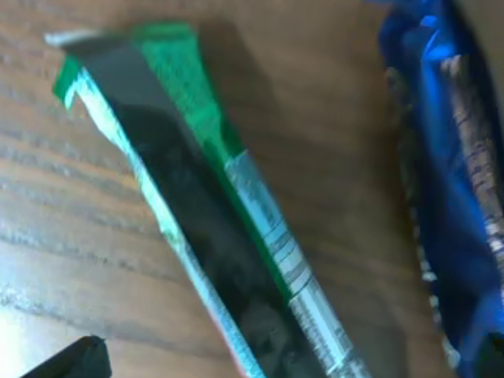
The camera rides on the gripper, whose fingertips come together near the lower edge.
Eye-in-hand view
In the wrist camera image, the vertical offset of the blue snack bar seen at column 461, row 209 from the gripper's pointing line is 1.6 centimeters up.
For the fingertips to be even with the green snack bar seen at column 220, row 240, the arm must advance 2.1 centimeters.
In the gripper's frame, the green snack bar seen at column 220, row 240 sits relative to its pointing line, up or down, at 1.7 centimeters up.
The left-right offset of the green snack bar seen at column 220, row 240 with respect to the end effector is 1.4 centimeters left.
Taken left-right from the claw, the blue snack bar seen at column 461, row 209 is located 4.3 centimeters right.
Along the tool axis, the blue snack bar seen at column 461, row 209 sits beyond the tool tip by 3.9 centimeters.
